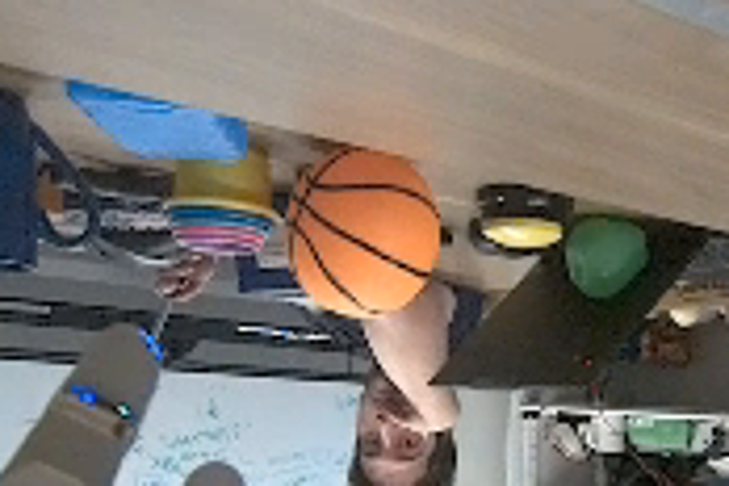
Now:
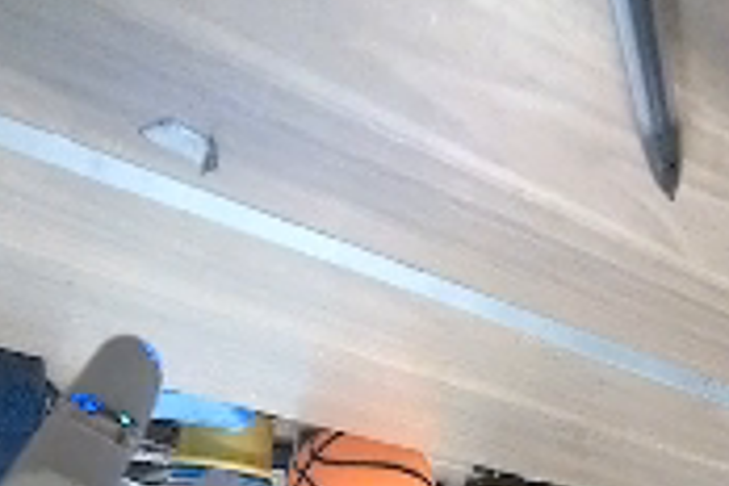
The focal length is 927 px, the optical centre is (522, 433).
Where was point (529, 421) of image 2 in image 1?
[526, 95]
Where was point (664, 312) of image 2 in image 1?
out of view
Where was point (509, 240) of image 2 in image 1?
out of view
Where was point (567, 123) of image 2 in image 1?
out of view
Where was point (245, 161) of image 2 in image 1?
out of view
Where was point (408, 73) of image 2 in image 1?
out of view
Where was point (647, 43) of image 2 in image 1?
out of view
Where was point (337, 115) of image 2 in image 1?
out of view
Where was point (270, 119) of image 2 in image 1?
out of view
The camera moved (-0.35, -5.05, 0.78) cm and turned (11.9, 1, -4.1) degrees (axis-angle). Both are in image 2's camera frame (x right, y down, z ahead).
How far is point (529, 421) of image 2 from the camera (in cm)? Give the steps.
Same point in image 1: (526, 95)
Lens distortion: small, but non-square pixels can throw off triangulation
Depth ≈ 47.1 cm
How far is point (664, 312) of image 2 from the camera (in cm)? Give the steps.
Same point in image 1: out of view, so can't triangulate
Depth ≈ 28.6 cm
